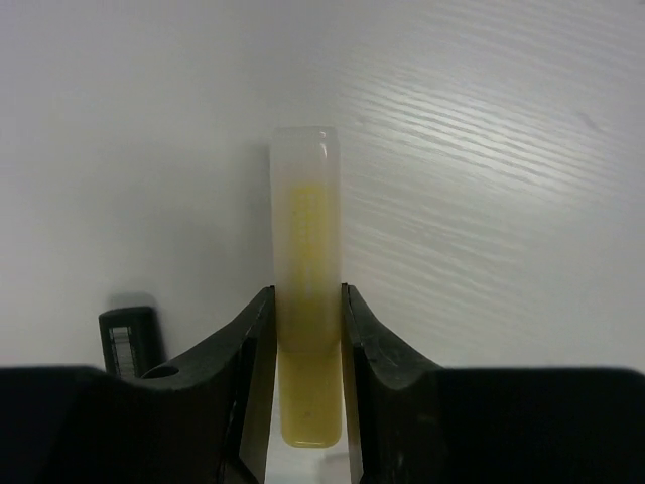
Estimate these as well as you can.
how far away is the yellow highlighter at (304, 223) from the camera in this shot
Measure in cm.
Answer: It's about 13.9 centimeters away.
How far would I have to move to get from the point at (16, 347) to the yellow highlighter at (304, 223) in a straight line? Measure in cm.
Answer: They're about 15.4 centimeters apart.
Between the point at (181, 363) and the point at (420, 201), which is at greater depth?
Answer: The point at (420, 201) is farther.
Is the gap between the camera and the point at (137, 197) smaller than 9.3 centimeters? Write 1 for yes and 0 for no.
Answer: 0
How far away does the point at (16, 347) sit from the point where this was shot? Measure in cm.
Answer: Around 18.4 centimeters.
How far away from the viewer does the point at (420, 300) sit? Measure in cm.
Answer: Approximately 17.6 centimeters.
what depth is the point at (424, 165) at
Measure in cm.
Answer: 16.5 centimeters.
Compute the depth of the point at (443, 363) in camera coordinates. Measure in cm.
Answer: Close to 18.1 centimeters.
